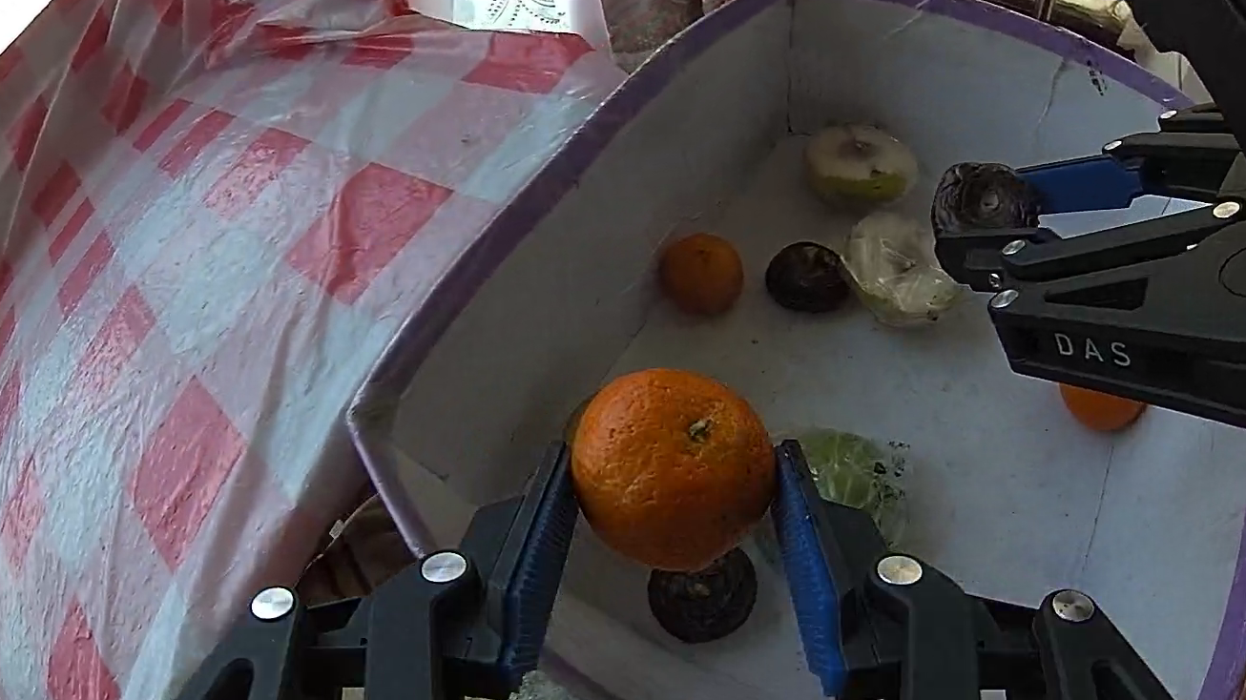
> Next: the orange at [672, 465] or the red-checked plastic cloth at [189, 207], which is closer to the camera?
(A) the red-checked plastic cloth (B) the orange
B
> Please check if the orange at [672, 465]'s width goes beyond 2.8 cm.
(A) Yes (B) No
A
